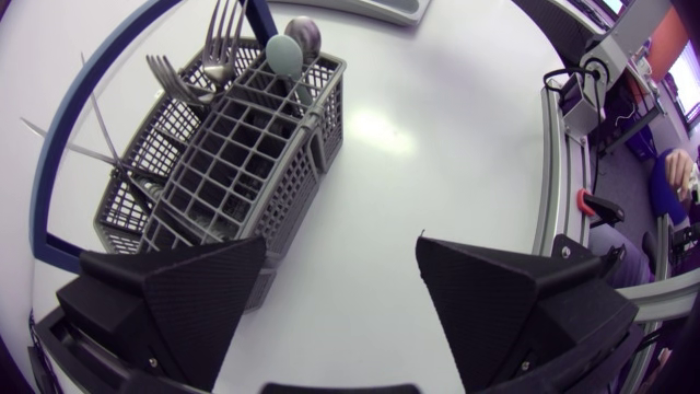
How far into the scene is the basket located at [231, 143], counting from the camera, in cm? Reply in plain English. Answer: The basket located at [231, 143] is at a depth of 15.9 cm.
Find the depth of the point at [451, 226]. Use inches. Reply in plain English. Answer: The camera is separated from the point at [451, 226] by 9.7 in.
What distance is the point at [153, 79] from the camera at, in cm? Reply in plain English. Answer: The point at [153, 79] lies at roughly 35.0 cm from the camera.
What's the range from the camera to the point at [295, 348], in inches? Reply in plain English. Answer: The range from the camera to the point at [295, 348] is 8.1 in.
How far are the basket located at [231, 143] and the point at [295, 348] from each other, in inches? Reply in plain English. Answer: Between the basket located at [231, 143] and the point at [295, 348], the distance is 8.0 in.
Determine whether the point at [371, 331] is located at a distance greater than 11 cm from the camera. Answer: Yes
